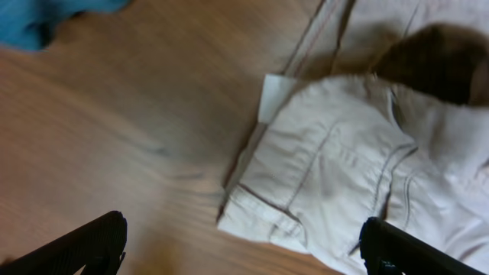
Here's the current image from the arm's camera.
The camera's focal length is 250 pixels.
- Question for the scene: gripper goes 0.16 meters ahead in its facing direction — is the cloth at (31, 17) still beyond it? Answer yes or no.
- No
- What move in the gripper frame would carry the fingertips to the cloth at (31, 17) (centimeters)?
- Left: 11.0 centimeters, then up: 7.2 centimeters, then forward: 7.1 centimeters
